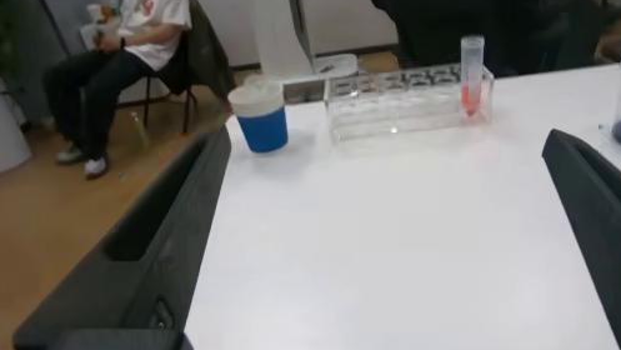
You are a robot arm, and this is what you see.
required jaw opening for the cup at [256, 99] (cm): 6
longest extent of the cup at [256, 99] (cm): 10
the cup at [256, 99] distance from lens (cm): 59
